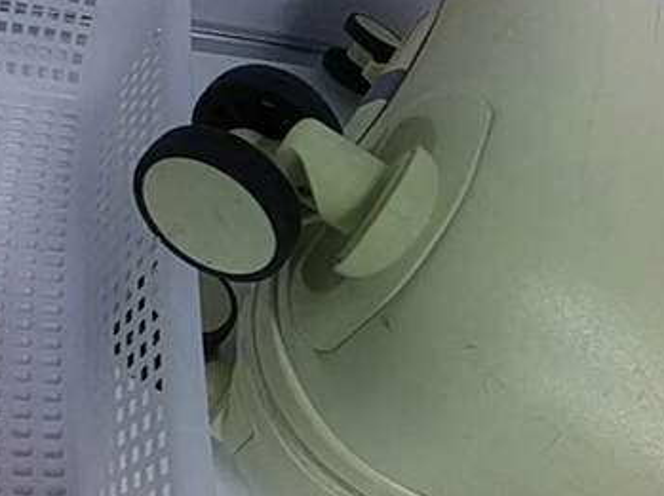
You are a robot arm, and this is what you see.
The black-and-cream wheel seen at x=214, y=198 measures 5.1cm across.
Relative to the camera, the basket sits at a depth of 27.0cm.
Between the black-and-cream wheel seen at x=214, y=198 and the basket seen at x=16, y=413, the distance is 19.1cm.
